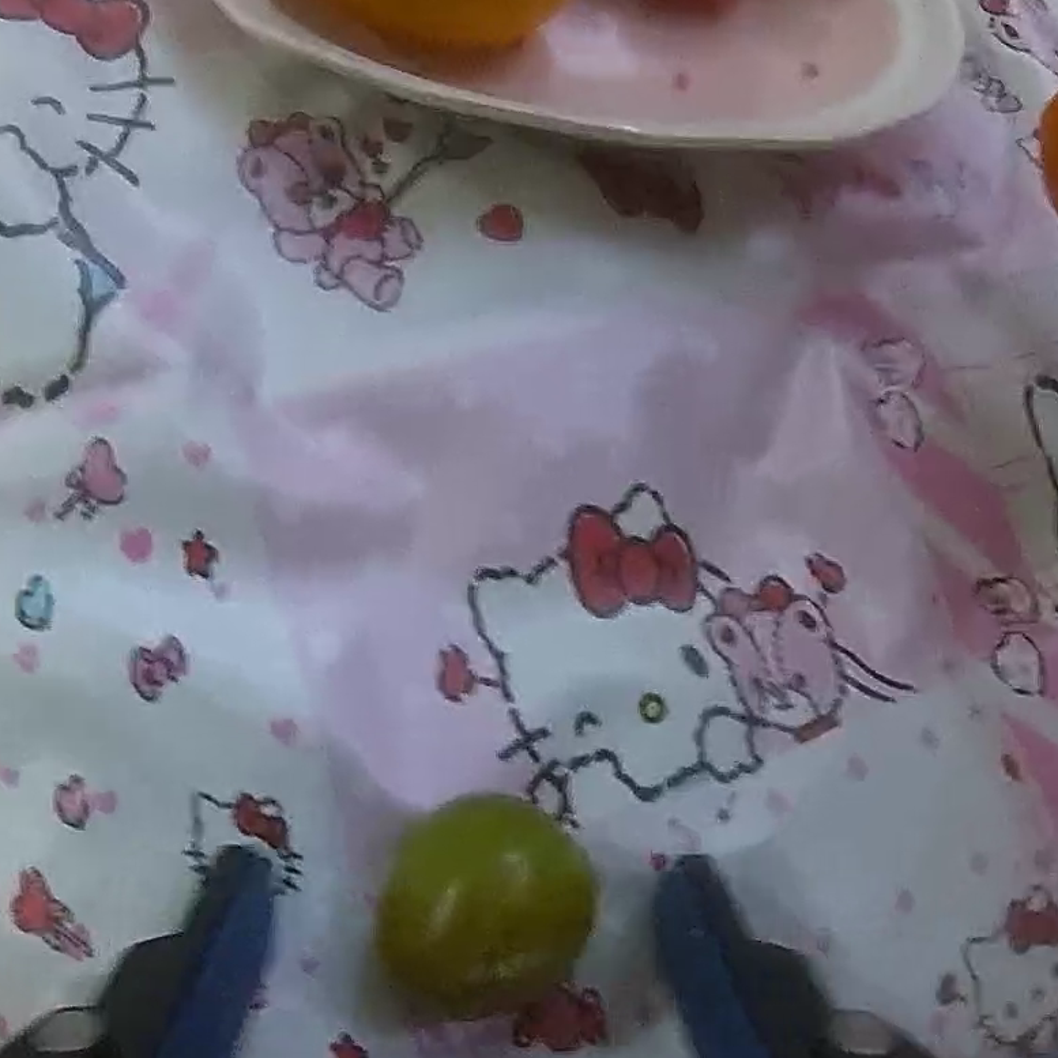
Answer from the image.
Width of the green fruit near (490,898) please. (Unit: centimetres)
For the green fruit near (490,898), the width is 2.9 cm.
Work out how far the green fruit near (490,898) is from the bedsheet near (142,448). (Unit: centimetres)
The straight-line distance between the green fruit near (490,898) and the bedsheet near (142,448) is 8.9 cm.
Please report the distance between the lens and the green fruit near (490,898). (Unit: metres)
In camera coordinates, the green fruit near (490,898) has a depth of 0.107 m.
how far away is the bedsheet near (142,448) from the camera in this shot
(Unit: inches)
The z-distance from the camera to the bedsheet near (142,448) is 5.0 in.
